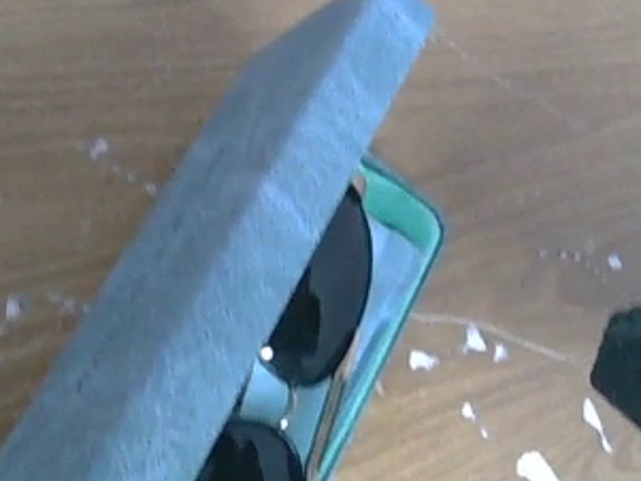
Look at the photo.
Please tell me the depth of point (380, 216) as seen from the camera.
26.2 centimeters
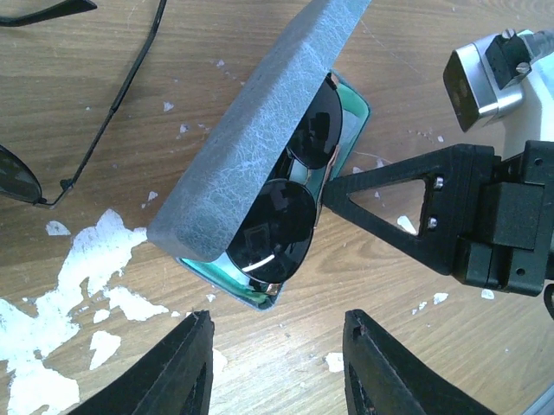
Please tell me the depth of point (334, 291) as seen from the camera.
23.3 centimeters
